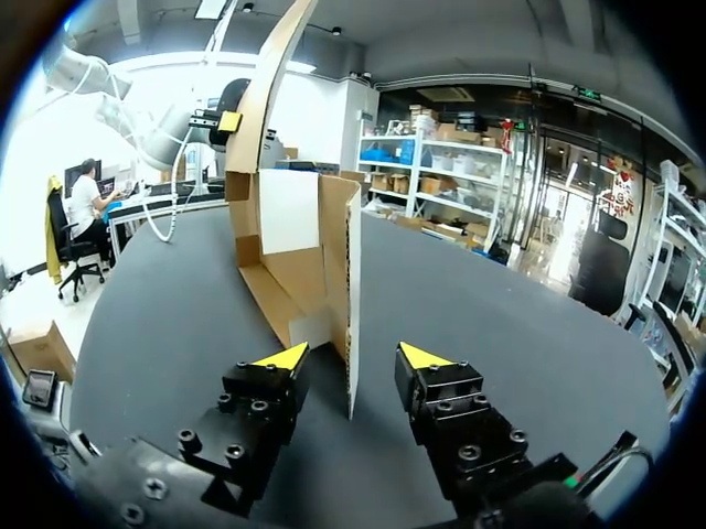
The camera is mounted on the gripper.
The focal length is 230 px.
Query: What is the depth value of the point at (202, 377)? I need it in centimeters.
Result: 13.0 centimeters
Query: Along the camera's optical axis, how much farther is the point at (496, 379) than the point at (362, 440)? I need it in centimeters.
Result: 4.6 centimeters
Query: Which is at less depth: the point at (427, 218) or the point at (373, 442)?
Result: the point at (373, 442)
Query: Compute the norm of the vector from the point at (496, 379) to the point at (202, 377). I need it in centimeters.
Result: 23.8 centimeters
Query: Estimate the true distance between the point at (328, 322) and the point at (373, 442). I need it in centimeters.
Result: 9.9 centimeters
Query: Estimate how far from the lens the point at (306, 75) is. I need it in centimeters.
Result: 277.8 centimeters
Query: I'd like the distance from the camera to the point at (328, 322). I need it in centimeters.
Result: 18.0 centimeters
